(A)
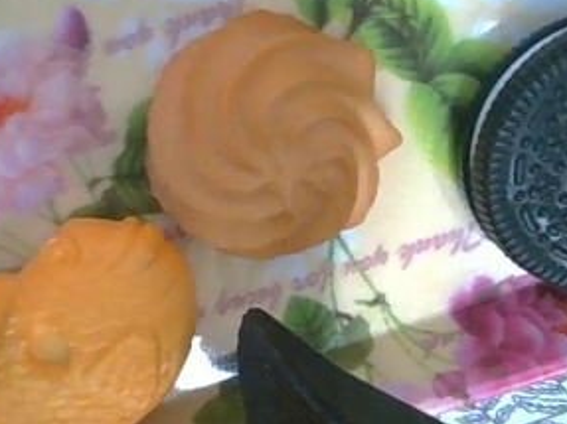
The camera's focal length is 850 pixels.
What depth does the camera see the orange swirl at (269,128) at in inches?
5.5 inches
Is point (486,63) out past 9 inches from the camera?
no
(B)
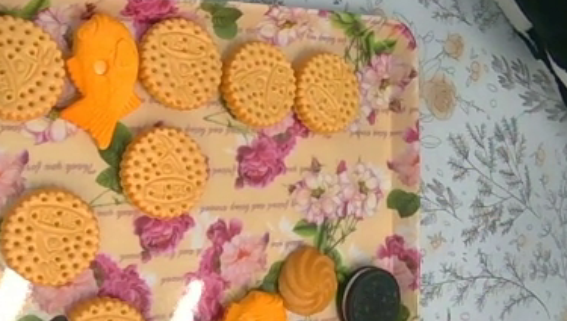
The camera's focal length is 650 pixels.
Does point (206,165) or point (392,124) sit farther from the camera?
point (392,124)
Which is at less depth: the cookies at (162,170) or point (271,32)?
the cookies at (162,170)
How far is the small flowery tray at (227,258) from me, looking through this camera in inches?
14.7 inches
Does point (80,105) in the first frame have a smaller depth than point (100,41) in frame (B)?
yes
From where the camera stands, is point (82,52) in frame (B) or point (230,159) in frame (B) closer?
point (82,52) in frame (B)
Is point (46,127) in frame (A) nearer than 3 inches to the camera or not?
no
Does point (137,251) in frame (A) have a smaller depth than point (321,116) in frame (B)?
yes
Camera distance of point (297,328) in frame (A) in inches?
6.4 inches
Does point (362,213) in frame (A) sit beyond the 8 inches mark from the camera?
no
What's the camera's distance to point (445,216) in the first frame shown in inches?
6.4 inches
